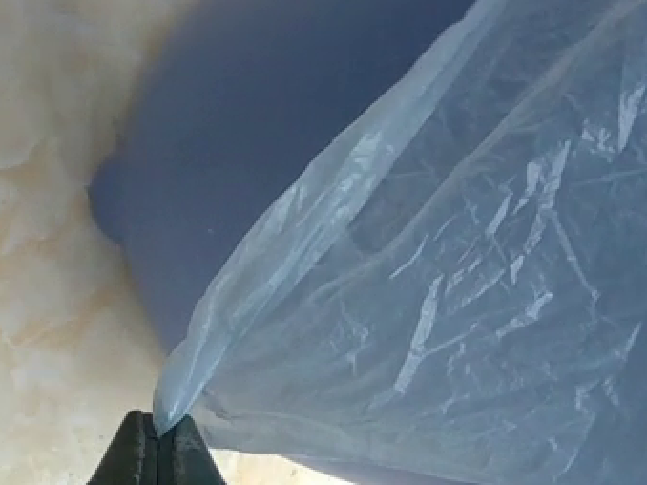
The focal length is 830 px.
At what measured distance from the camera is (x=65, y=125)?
30.2 centimetres

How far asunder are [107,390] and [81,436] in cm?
2.1

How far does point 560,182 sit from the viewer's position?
191mm

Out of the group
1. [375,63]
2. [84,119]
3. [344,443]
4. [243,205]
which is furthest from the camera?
[84,119]

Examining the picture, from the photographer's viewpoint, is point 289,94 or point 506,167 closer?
point 506,167

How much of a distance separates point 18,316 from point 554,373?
0.184 m

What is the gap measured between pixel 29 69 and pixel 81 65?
0.022m

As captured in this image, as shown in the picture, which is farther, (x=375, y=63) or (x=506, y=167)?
(x=375, y=63)

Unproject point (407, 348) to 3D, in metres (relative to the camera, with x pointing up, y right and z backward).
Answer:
(-0.022, 0.017, -0.177)

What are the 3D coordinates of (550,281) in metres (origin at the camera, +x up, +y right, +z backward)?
(-0.009, 0.048, -0.190)

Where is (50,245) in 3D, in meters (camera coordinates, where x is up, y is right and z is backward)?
(0.000, -0.100, -0.294)

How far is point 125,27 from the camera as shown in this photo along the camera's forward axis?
0.322m

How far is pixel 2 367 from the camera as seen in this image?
0.277 metres

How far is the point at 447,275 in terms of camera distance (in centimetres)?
18.0

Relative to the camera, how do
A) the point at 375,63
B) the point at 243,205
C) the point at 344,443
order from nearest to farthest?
1. the point at 344,443
2. the point at 375,63
3. the point at 243,205

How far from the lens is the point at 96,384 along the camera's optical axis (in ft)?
0.997

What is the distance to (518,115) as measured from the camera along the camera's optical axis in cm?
18.6

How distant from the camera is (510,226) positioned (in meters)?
0.186

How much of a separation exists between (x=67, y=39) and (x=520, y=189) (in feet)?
0.627

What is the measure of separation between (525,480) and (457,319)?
39mm

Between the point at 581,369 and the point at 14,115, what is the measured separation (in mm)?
205

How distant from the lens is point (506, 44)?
0.612 feet

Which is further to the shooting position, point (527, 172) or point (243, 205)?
point (243, 205)
